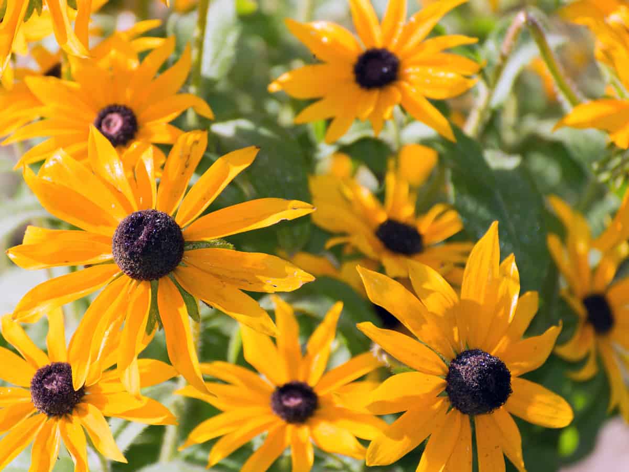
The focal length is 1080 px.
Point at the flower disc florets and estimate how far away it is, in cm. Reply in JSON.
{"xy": [148, 245], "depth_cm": 24.2}
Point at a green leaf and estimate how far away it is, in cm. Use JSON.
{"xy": [500, 206], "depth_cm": 30.7}
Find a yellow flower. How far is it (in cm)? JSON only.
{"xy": [150, 248], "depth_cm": 24.2}
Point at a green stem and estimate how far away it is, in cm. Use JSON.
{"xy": [499, 69], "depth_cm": 31.8}
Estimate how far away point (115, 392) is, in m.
0.25
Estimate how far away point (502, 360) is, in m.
0.26
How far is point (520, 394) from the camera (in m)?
0.26
